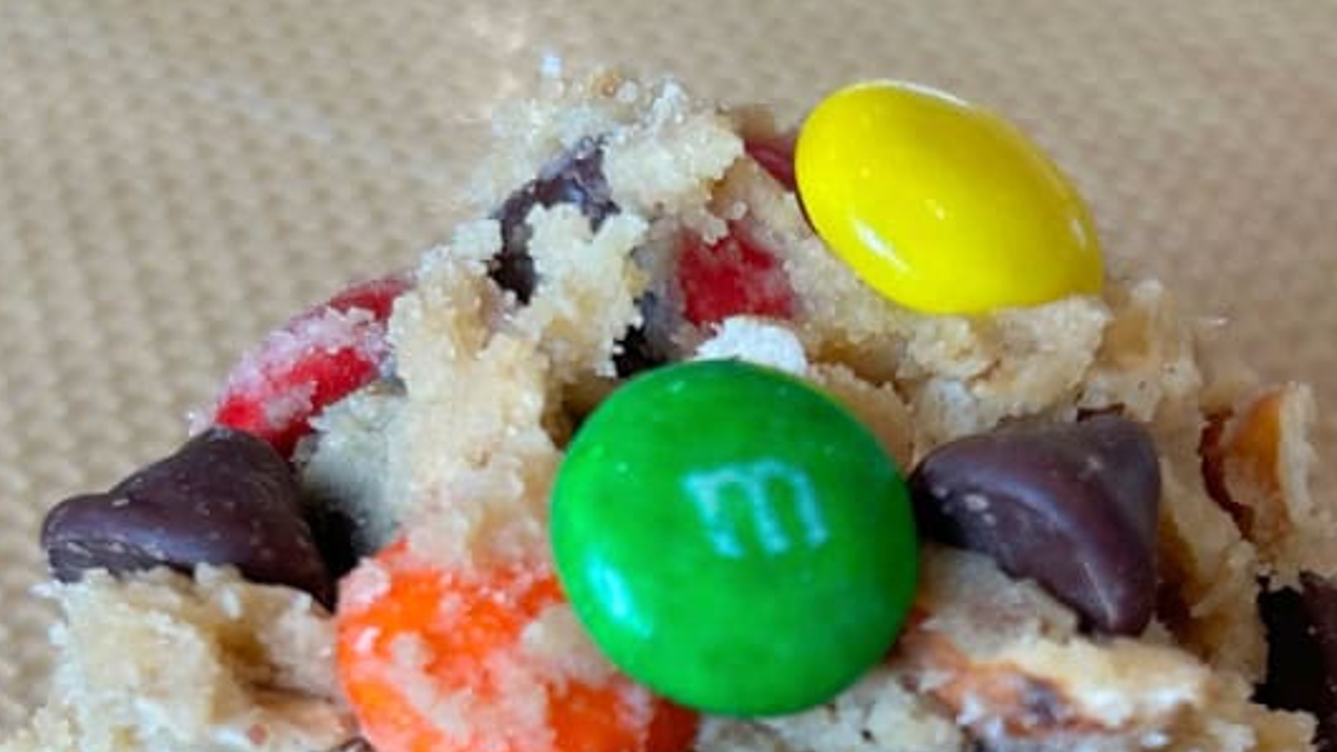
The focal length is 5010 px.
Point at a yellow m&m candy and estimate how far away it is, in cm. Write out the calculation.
Location: (942, 200)
Opposite edges: (795, 132), (1103, 278)
Size in the image = √((1103 - 795)² + (278 - 132)²) = 341 px
True size ≈ 1.3 cm
Depth = focal length × true size / size in the image = 5010 × 1.3 / 341 = 19.1 cm
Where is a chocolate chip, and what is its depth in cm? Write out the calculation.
Location: (200, 521)
Opposite edges: (46, 521), (336, 523)
Size in the image = √((336 - 46)² + (523 - 521)²) = 290 px
True size ≈ 1.1 cm
Depth = focal length × true size / size in the image = 5010 × 1.1 / 290 = 19.0 cm
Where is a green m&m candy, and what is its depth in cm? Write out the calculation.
Location: (735, 541)
Opposite edges: (583, 432), (889, 644)
Size in the image = √((889 - 583)² + (644 - 432)²) = 372 px
True size ≈ 1.3 cm
Depth = focal length × true size / size in the image = 5010 × 1.3 / 372 = 17.5 cm
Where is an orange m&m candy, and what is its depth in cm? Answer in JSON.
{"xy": [493, 682], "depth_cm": 18.1}
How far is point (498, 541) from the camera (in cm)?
18.4
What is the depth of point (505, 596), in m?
0.183
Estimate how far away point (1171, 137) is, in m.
0.265
